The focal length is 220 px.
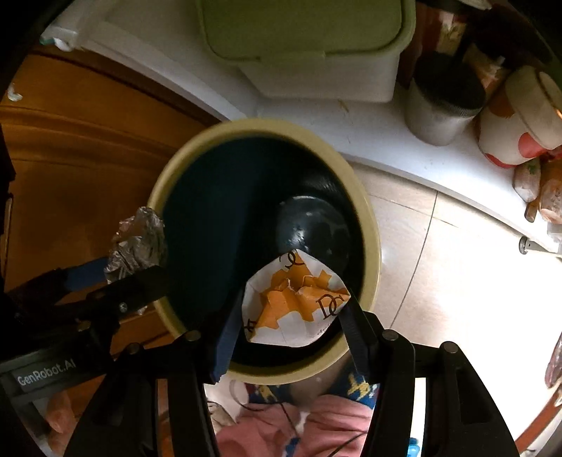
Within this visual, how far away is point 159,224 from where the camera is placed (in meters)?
0.14

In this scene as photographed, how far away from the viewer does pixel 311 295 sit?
10.0 cm

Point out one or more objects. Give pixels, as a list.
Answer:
- pale lidded box (302, 46)
- dark-lidded steel canister (442, 112)

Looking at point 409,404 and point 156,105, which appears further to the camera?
point 156,105

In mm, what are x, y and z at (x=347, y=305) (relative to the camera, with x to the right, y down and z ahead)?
(29, 31, 98)

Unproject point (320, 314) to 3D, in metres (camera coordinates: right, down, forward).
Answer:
(0.016, 0.036, 0.099)

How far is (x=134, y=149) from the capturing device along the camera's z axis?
0.19 meters

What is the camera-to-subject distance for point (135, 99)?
0.16 meters

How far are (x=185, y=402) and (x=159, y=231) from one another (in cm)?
13.0

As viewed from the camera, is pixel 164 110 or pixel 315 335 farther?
pixel 164 110

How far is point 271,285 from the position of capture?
4.42 inches

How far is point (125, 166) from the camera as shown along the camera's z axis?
0.624ft

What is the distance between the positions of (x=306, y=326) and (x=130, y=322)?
0.32 m

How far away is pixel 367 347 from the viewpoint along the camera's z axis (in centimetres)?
6.9

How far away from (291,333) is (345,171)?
0.10 meters

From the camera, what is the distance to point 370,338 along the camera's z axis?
7.3 centimetres

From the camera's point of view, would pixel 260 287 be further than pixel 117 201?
No

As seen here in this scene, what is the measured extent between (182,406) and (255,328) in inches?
2.37
